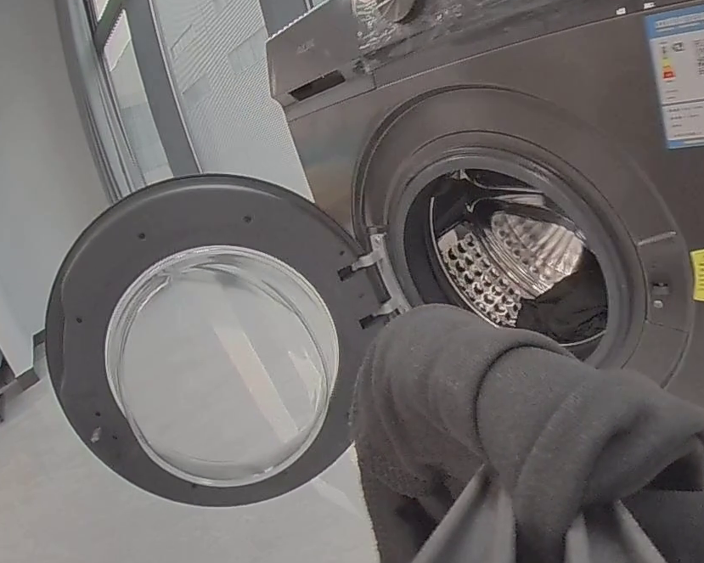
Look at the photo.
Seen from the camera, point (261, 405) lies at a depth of 63 cm.
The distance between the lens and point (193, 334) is 58 cm.
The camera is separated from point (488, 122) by 40 cm.
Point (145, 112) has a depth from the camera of 304 cm.
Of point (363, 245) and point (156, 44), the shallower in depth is point (363, 245).
